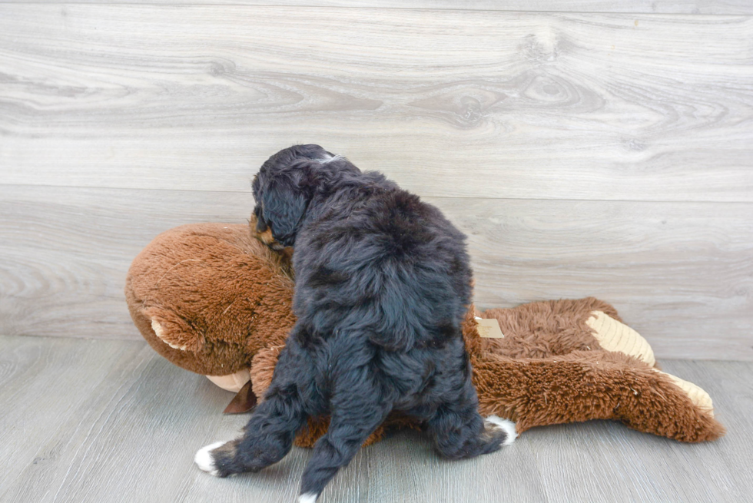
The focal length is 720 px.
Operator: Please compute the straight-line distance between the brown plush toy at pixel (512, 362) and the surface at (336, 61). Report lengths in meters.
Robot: 0.409 meters
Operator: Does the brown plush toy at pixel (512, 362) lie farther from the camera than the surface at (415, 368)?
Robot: yes
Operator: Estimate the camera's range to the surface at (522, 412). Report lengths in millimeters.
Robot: 787 millimeters
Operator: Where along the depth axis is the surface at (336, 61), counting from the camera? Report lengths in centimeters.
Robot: 86.7 centimeters
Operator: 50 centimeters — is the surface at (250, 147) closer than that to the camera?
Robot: no
